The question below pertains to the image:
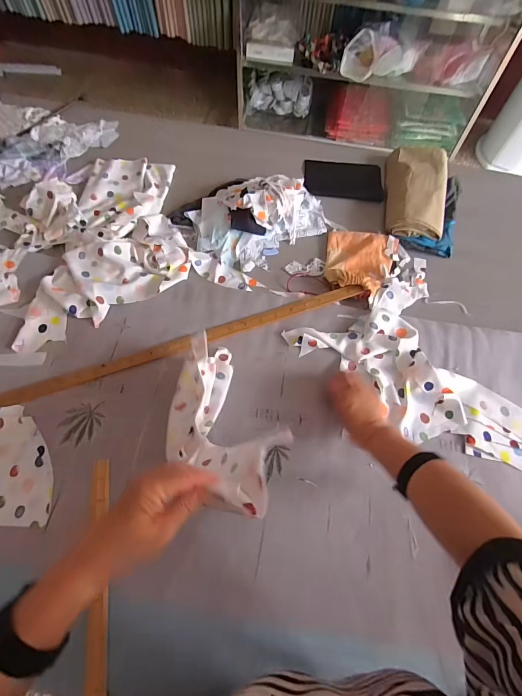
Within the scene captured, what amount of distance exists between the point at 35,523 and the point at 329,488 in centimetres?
47.6

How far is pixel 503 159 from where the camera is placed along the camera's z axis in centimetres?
223.8

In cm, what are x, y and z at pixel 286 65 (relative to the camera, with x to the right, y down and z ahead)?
(14.9, -164.7, 203.9)

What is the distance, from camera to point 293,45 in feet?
6.528

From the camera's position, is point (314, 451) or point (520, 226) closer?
point (314, 451)

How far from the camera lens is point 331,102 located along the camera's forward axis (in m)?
2.169

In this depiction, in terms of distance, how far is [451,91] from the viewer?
202.4cm

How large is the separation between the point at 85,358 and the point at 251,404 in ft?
1.092

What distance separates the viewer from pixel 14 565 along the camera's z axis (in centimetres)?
52.5

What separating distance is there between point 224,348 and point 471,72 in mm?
2330

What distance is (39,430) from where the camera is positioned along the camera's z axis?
2.019 ft

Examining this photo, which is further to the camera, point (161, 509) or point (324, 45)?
point (324, 45)

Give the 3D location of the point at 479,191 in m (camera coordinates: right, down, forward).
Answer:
(0.718, -0.515, 1.146)

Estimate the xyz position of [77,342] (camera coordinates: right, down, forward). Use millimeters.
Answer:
(-365, -12, 693)

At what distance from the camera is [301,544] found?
0.563 metres

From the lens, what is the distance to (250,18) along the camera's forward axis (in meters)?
2.033

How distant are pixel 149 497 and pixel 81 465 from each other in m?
0.335

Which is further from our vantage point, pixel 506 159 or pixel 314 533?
pixel 506 159

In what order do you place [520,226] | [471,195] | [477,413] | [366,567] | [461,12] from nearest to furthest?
[366,567] < [477,413] < [520,226] < [471,195] < [461,12]

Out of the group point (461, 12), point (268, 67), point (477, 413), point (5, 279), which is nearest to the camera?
point (477, 413)

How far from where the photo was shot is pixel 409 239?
83.1 centimetres

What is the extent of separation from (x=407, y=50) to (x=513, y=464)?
2384 millimetres

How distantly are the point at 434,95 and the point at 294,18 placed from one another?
3.143ft
